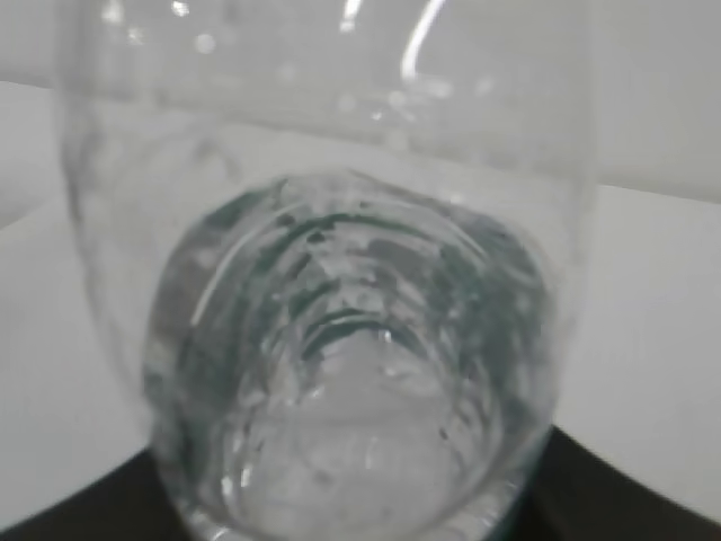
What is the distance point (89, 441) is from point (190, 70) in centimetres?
27.0

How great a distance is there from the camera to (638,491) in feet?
0.222

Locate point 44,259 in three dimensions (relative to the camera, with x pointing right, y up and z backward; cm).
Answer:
(-20.1, -0.6, -35.2)

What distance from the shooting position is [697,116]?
409 mm

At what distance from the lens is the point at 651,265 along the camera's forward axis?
0.357m

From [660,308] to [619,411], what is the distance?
91mm

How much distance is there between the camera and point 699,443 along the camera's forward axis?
248 millimetres

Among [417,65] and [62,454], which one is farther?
[417,65]

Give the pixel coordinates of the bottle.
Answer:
(339, 338)

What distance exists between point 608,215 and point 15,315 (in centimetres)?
38.9

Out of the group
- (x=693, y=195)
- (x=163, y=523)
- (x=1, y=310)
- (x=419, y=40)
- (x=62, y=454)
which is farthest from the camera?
(x=693, y=195)

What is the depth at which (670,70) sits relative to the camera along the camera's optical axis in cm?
39.8

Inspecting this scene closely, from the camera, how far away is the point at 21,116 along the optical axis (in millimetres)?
540

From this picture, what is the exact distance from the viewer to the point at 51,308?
0.315 metres

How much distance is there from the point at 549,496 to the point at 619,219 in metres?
0.378

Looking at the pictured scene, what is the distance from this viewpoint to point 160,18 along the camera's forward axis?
393mm

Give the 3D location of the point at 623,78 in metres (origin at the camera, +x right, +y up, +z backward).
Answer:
(0.192, 0.127, -0.411)

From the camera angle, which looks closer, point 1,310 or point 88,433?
point 88,433
